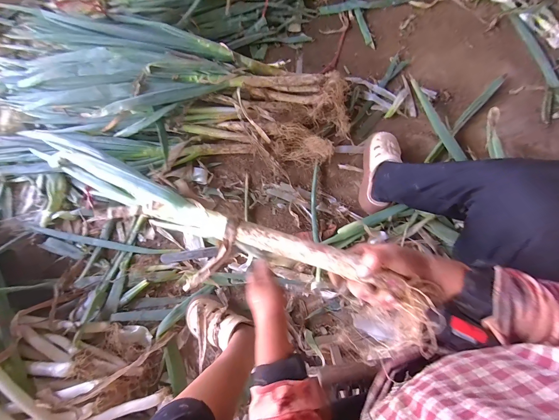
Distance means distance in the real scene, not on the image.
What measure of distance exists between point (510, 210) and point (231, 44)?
1005 millimetres

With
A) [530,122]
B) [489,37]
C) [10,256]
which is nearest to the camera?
[10,256]

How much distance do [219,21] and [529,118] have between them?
3.990ft

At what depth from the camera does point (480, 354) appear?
0.246 meters

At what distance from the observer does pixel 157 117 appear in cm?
71.1

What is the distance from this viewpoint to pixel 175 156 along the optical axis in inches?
29.05

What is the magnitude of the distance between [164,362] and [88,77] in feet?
2.610

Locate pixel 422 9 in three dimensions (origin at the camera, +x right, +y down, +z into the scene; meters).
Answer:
(0.617, -0.864, 1.022)

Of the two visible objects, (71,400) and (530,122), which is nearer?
(71,400)

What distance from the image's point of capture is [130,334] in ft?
2.042

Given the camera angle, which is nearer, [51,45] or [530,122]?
[51,45]

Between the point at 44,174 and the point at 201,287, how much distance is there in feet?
2.020

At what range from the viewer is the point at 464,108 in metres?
0.861

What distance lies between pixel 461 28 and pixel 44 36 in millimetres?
1481

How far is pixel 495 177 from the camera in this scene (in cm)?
34.6

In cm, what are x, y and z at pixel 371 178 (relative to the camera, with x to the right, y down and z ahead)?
(27.8, -9.6, 71.6)

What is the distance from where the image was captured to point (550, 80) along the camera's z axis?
0.918 meters

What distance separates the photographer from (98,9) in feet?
2.810

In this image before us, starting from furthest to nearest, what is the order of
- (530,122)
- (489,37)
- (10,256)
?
(489,37) → (530,122) → (10,256)

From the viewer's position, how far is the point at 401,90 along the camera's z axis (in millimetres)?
868

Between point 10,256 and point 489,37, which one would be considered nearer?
point 10,256

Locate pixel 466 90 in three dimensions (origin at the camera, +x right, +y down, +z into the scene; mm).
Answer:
(691, -440, 878)

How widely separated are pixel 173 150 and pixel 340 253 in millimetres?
636
